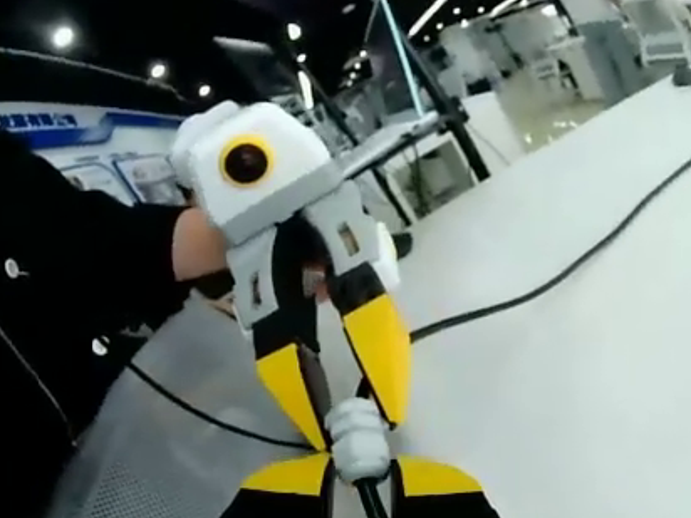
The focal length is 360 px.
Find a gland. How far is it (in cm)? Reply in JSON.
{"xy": [359, 440], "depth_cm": 10.9}
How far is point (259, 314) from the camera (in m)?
0.17
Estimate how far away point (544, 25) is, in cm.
316.2
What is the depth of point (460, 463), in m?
0.20
